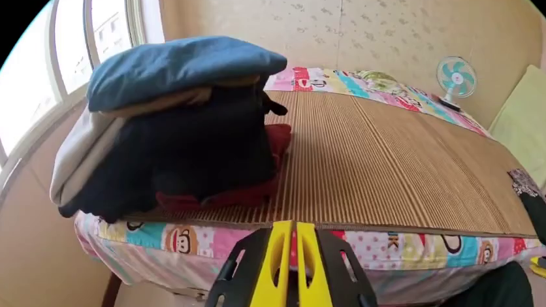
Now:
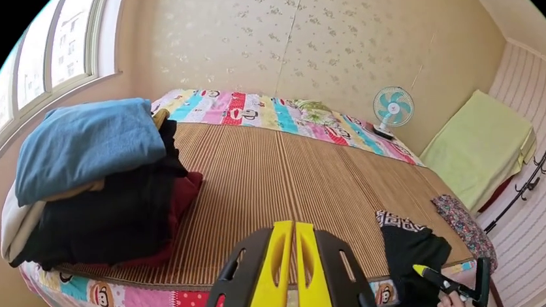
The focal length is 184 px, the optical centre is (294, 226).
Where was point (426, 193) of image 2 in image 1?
[502, 165]
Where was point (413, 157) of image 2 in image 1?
[483, 129]
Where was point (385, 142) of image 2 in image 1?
[453, 113]
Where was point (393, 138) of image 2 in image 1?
[460, 110]
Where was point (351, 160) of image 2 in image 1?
[429, 125]
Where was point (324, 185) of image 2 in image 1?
[413, 143]
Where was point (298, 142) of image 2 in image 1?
[374, 105]
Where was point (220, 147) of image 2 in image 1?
[299, 108]
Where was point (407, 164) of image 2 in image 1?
[479, 136]
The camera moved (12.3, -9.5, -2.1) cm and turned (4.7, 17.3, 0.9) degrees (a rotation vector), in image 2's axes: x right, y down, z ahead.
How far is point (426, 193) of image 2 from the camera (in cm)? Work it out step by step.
Match in image 1: (502, 165)
Lens distortion: too large to triangulate
Depth ≈ 93.1 cm
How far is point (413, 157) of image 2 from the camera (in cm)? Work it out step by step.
Match in image 1: (483, 129)
Lens distortion: too large to triangulate
Depth ≈ 131.6 cm
